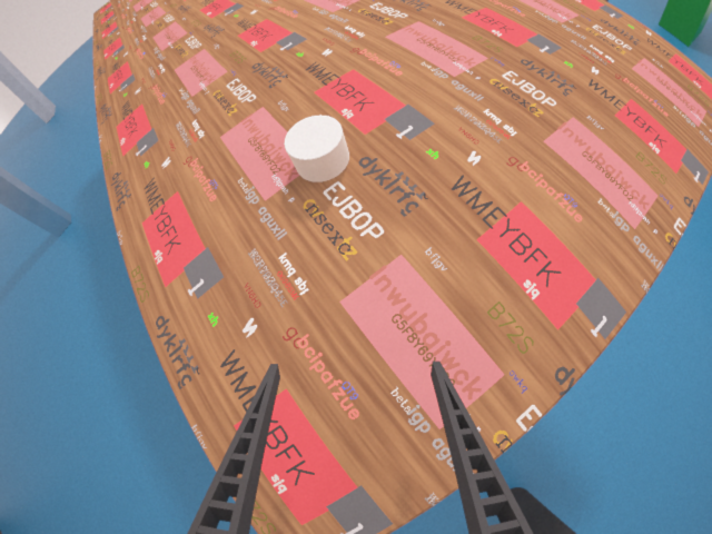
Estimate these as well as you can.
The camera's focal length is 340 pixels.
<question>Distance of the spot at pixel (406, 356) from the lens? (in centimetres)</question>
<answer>19 centimetres</answer>
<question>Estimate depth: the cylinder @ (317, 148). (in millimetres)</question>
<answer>212 millimetres</answer>
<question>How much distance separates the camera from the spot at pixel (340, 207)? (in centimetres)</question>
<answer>23 centimetres</answer>
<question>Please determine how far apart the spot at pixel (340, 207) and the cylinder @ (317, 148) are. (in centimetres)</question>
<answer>4 centimetres</answer>
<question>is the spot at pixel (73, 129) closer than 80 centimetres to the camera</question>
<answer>No</answer>
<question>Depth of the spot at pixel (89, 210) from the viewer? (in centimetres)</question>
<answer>125 centimetres</answer>
